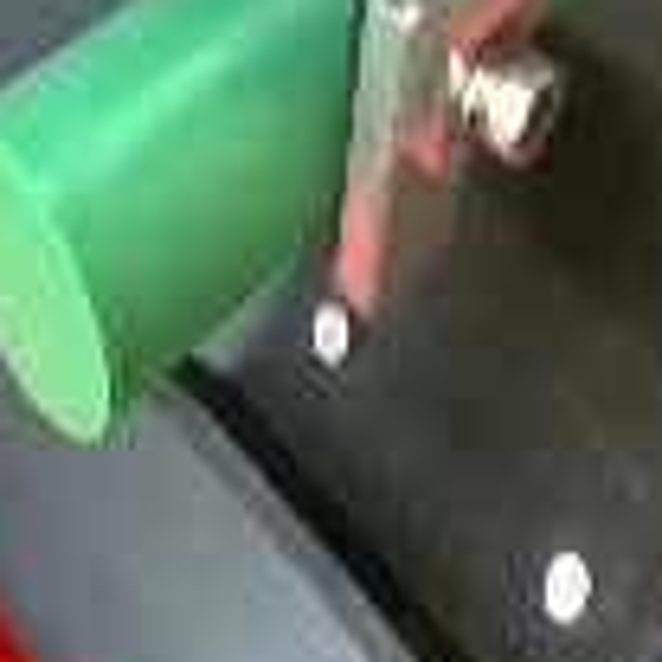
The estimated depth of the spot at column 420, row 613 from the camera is 0.237 m.
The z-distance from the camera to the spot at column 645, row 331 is 0.246 m.
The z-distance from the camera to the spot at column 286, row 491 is 0.228 m.
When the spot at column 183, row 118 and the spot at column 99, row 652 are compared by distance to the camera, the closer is the spot at column 183, row 118.
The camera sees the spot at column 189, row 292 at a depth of 0.124 m.
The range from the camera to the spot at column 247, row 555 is 0.276 m.
